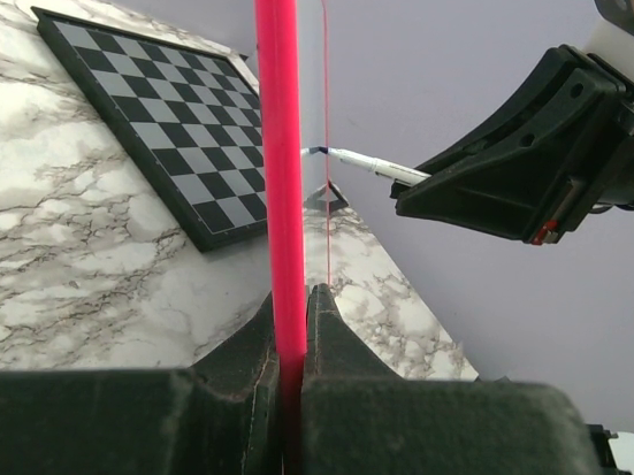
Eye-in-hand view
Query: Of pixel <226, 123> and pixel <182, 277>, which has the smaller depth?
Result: Pixel <182, 277>.
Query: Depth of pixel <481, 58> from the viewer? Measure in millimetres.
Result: 666 mm.
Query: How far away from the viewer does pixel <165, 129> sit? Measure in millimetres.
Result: 475 mm.
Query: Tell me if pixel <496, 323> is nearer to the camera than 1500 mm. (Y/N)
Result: Y.
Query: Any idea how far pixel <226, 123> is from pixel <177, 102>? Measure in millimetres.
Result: 70 mm.
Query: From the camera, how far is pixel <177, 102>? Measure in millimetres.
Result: 524 mm.
